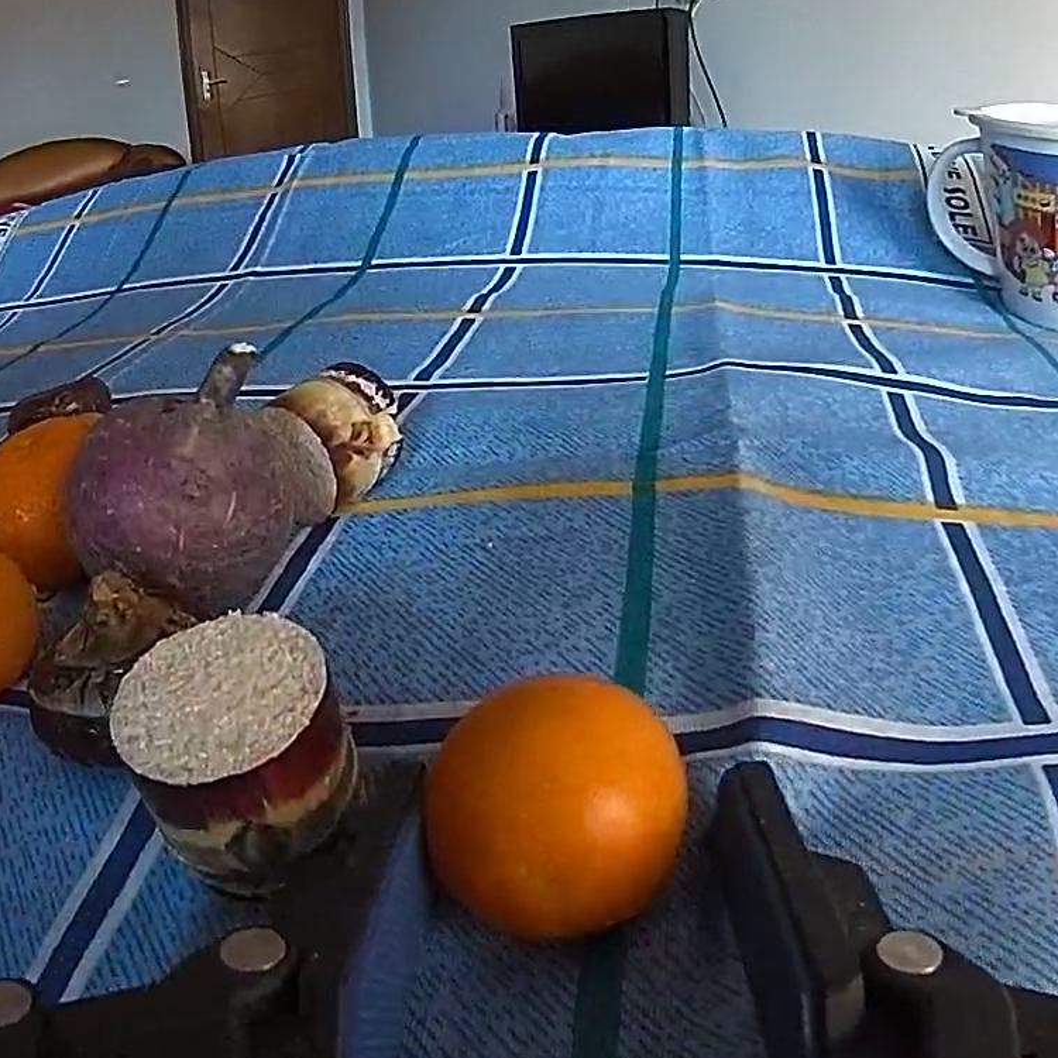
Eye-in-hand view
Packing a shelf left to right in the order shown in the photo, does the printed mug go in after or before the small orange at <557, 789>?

after

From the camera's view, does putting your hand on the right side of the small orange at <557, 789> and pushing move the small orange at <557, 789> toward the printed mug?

no

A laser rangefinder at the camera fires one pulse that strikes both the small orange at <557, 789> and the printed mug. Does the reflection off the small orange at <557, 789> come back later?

no

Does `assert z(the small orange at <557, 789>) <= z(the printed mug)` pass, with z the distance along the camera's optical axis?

yes

